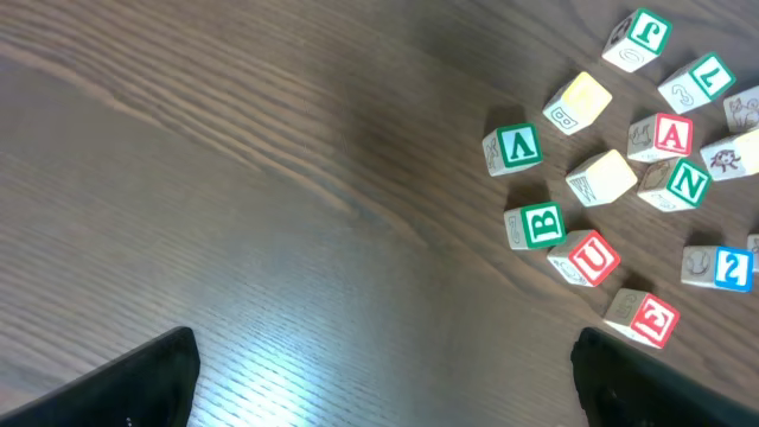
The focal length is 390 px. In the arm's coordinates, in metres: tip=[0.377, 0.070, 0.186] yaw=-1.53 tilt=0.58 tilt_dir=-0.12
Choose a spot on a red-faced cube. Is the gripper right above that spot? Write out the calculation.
Red-faced cube: pixel (584, 259)
Spot straight below the gripper: (352, 289)
Gap right in the image ≈ 0.162 m
Gap up in the image ≈ 0.023 m
Image right, in the arm's axes = (cos(yaw), sin(yaw)) = (cos(-1.53), sin(-1.53)) = (0.041, -0.999)
Image up, in the arm's axes = (-sin(yaw), cos(yaw)) = (0.999, 0.041)
Move = gap right · image right + gap up · image up = 0.162 · (0.041, -0.999) + 0.023 · (0.999, 0.041) = (0.030, -0.161) m
Goal = tip + move = (0.377, 0.070) + (0.030, -0.161) = (0.407, -0.091) m
Length of the move = √(0.030² + (-0.161)²) = 0.164 m
Lined up (within 0.02 m)? 0.164 ≥ 0.02, so no
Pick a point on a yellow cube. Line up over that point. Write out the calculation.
Yellow cube: pixel (575, 106)
Spot straight below the gripper: (352, 289)
Gap right in the image ≈ 0.161 m
Gap up in the image ≈ 0.137 m
Image right, in the arm's axes = (cos(yaw), sin(yaw)) = (cos(-1.53), sin(-1.53)) = (0.041, -0.999)
Image up, in the arm's axes = (-sin(yaw), cos(yaw)) = (0.999, 0.041)
Move = gap right · image right + gap up · image up = 0.161 · (0.041, -0.999) + 0.137 · (0.999, 0.041) = (0.143, -0.155) m
Goal = tip + move = (0.377, 0.070) + (0.143, -0.155) = (0.520, -0.085) m
Length of the move = √(0.143² + (-0.155)²) = 0.211 m
Already lined up (within 0.02 m)? 0.211 ≥ 0.02, so no
